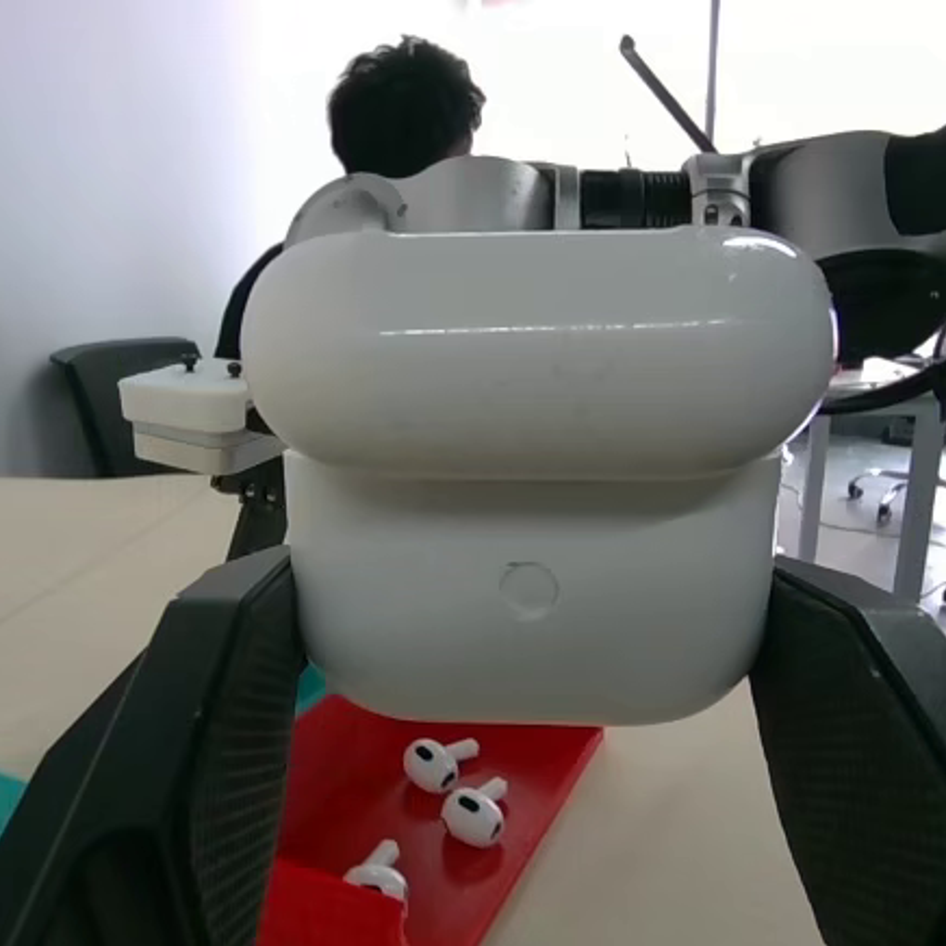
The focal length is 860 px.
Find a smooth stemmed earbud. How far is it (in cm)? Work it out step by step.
Location: (471, 814)
Edge pixels: (444, 807), (502, 814)
Span in pixels = sqrt((502 - 444)**2 + (814 - 807)**2) = 58 px
True span ~ 1.8 cm
Depth = focal length * true span / span in pixels = 860 * 1.8 / 58 = 26.7 cm
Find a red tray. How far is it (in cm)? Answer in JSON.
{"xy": [346, 944], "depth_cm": 19.6}
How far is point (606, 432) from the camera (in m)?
0.075
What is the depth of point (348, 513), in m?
0.086
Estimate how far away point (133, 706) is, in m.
0.066
